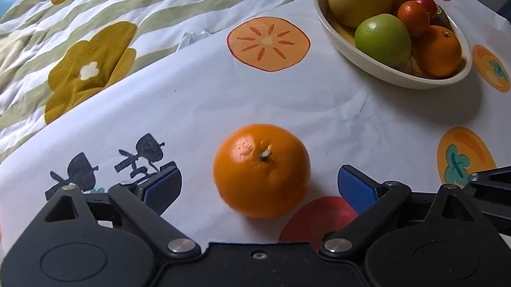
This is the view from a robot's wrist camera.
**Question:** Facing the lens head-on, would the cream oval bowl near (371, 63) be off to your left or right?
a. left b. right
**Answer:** a.

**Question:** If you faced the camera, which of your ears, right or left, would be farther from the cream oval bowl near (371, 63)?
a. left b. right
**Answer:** b.

